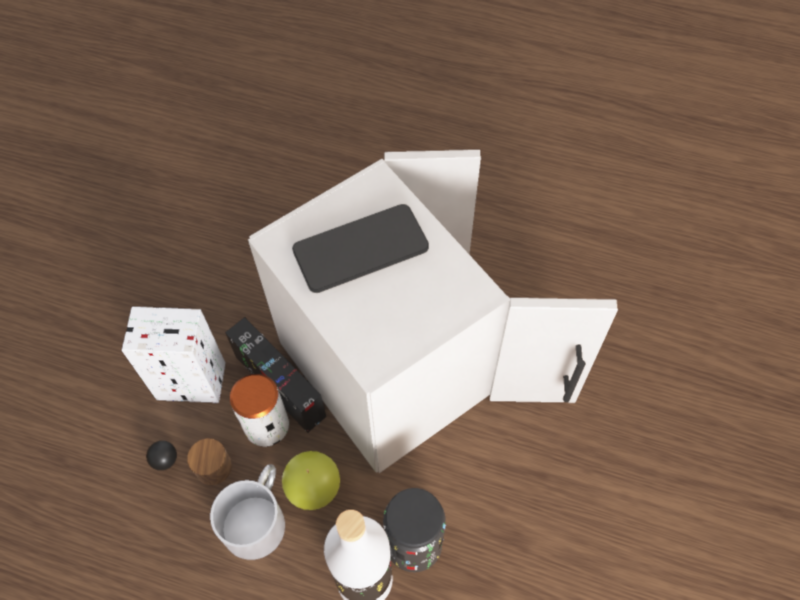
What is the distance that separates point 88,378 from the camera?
4.227ft

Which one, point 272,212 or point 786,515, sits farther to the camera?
point 272,212

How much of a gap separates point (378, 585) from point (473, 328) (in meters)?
0.33

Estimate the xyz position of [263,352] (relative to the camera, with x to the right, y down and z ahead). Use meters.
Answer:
(-0.197, 0.076, 1.209)

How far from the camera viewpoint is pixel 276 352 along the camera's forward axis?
3.966 feet

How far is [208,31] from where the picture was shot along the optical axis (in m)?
1.64

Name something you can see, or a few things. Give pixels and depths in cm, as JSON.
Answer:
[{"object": "mug", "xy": [249, 517], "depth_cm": 117.9}, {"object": "jar", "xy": [414, 529], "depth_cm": 102.3}]

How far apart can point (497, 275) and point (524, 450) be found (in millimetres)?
297

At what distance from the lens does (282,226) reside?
3.481 ft

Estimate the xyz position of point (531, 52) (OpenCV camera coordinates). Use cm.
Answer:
(25.2, -47.4, 160.5)

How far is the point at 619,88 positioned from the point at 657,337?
20.28 inches

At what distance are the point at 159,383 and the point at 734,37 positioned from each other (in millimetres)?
1242

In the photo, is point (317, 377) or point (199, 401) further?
point (199, 401)

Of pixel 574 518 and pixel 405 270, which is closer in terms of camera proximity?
pixel 405 270

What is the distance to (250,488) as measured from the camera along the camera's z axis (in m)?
1.15

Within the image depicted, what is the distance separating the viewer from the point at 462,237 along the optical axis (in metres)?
1.28

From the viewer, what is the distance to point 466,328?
0.99 metres

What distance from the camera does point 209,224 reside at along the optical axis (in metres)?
1.42
